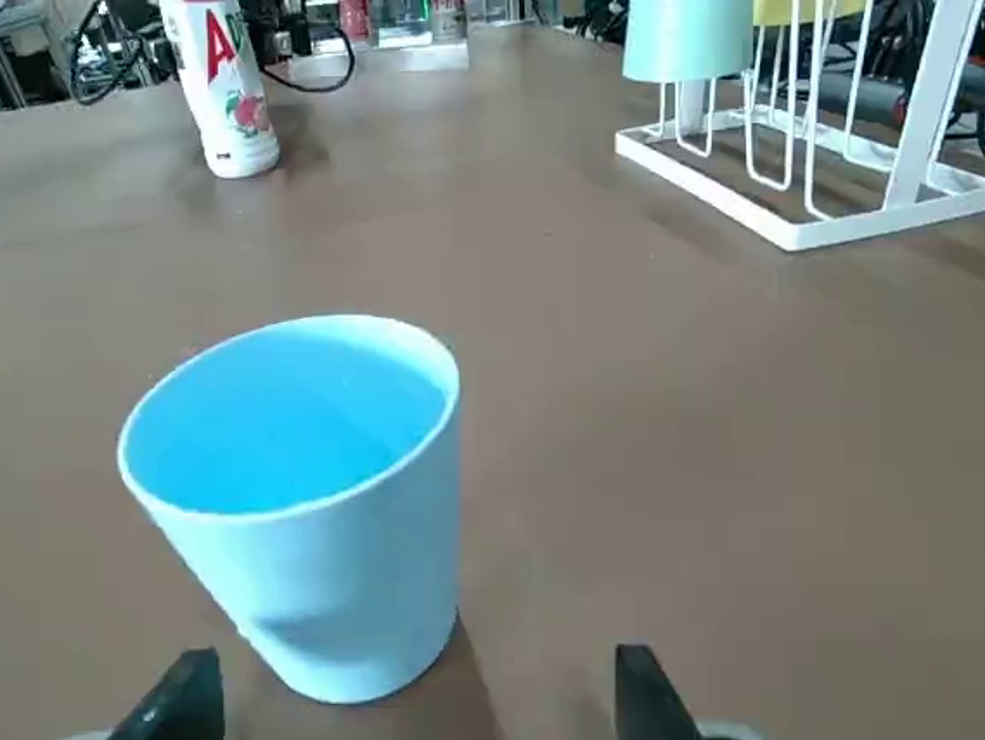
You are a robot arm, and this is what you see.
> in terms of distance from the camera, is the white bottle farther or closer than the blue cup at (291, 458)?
farther
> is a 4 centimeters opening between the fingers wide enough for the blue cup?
no
